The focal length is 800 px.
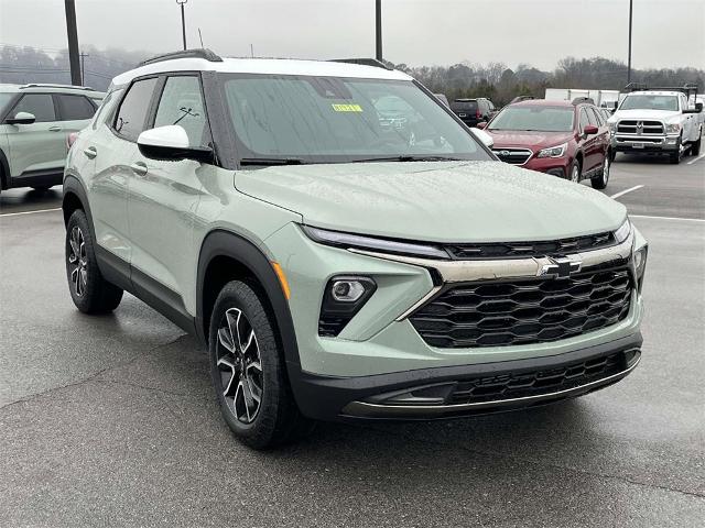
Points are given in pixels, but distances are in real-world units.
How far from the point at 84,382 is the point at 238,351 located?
4.73 ft

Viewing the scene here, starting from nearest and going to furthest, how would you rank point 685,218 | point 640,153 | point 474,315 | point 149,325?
point 474,315
point 149,325
point 685,218
point 640,153

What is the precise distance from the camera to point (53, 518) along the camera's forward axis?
10.1 ft

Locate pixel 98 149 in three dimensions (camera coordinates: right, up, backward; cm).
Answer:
(-172, 78, -540)

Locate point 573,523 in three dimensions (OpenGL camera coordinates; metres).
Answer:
(0.84, -0.99, -3.04)

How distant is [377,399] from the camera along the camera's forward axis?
2984 mm

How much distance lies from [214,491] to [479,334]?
1270mm

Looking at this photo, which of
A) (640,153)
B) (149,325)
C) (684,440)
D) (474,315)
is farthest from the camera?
(640,153)

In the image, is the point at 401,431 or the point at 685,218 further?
the point at 685,218

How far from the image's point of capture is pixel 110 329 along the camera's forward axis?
5.66m

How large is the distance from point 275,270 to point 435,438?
124 centimetres

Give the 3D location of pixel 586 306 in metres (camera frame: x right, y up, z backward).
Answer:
(0.96, -0.17, -3.26)

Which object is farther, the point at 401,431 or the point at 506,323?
the point at 401,431

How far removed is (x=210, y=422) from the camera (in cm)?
397

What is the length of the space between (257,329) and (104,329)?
2715mm

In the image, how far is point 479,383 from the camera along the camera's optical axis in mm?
3004

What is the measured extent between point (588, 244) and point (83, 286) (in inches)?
158

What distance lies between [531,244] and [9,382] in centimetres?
315

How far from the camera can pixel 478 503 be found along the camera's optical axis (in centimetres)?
317

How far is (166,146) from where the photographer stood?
3.81m

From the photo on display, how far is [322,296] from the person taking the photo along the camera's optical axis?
2.98 metres

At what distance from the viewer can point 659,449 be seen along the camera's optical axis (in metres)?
3.69

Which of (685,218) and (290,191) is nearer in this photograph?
(290,191)
